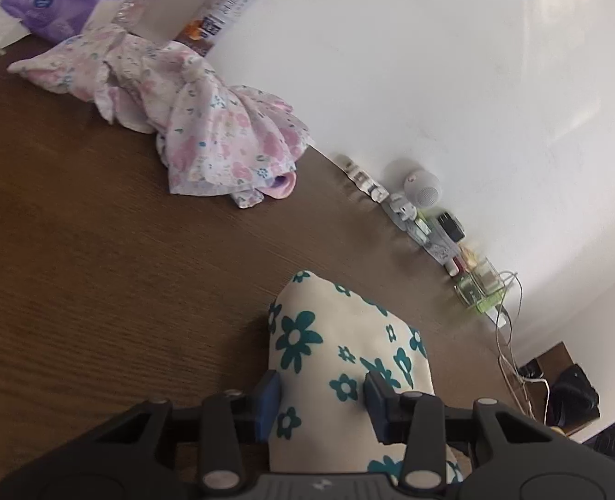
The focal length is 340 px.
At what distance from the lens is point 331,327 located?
0.17 metres

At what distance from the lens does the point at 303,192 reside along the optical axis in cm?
43.9

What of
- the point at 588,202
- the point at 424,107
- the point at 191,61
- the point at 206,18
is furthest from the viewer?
the point at 588,202

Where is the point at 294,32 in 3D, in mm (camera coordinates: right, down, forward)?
(-26, -371, 499)

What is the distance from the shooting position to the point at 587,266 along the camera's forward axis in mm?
1070

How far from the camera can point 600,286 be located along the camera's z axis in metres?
1.19

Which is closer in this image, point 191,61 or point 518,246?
point 191,61

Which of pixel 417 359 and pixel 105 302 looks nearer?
pixel 105 302

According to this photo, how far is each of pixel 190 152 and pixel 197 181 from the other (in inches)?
0.88

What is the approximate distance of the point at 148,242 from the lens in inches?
7.70

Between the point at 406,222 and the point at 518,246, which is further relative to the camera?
the point at 518,246

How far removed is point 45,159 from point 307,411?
0.22 metres

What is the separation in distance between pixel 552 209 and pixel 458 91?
0.53m

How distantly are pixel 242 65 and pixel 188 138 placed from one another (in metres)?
0.36

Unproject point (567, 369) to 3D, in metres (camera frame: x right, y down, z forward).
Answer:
(1.088, 0.460, 1.069)

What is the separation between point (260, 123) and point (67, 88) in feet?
0.59

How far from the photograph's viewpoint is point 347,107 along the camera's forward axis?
0.61 m

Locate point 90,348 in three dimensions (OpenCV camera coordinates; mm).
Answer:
(-98, 40, 127)

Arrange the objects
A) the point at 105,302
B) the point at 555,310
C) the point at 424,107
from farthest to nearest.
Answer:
the point at 555,310
the point at 424,107
the point at 105,302

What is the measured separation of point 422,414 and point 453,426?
13 mm

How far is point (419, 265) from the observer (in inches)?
25.30

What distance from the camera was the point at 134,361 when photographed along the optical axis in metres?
0.14

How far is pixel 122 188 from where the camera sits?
20.8 centimetres
